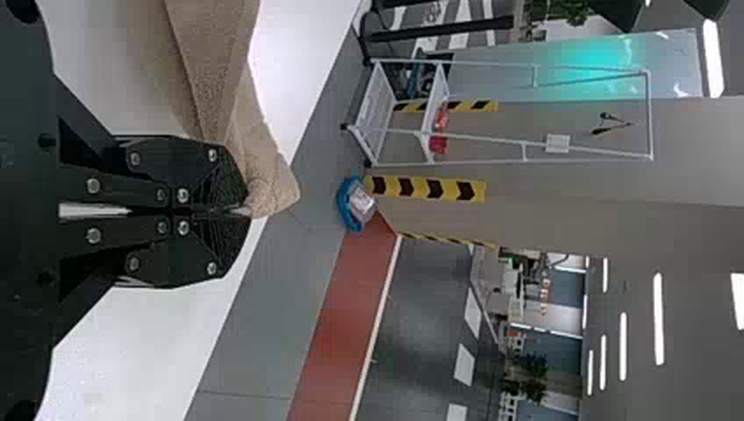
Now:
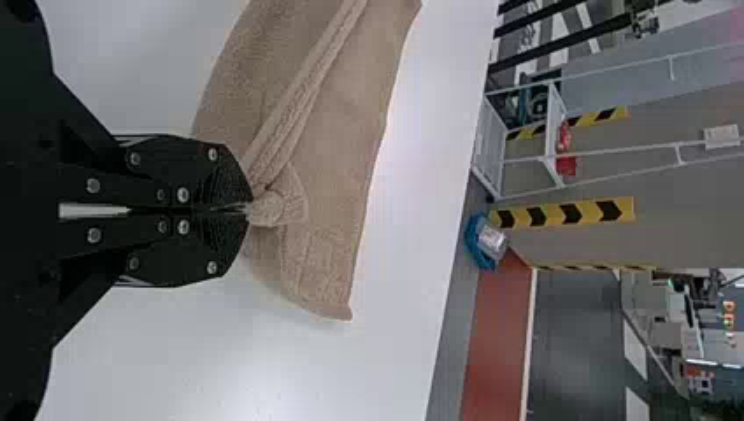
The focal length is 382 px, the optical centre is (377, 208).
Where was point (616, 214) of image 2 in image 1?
[470, 196]
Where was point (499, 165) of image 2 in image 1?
[381, 133]
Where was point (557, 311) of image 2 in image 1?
[413, 275]
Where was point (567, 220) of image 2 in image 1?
[431, 194]
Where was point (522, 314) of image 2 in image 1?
[380, 275]
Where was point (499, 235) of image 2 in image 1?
[369, 200]
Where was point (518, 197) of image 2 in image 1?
[392, 166]
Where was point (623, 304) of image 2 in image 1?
[471, 275]
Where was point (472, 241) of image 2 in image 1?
[343, 201]
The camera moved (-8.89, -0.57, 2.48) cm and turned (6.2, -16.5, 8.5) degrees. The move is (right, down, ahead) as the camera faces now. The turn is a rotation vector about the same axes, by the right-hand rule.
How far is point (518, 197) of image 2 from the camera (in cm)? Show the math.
Same point in image 1: (392, 166)
Lens distortion: small
Corrected for the turn = (392, 166) rotated by (-6.2, 16.5, -8.5) degrees = (502, 196)
Parallax in x = 502 - 518 = -16 px
Pixels from centre = 502 - 377 = 125 px
Depth = (focal length · move right - pixels from centre · move ahead) / parallax = (382 · (-8.89) - 125 · 2.48) / (-16) = (-3395.98 - 310) / (-16) = -3705.98 / (-16) = 231.6 cm
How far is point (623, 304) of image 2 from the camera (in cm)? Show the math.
Same point in image 1: (471, 275)
Lens distortion: small
Corrected for the turn = (471, 275) rotated by (-6.2, 16.5, -8.5) degrees = (619, 304)
Parallax in x = 619 - 623 = -4 px, too small to triangulate
Depth ≈ 571.9 cm
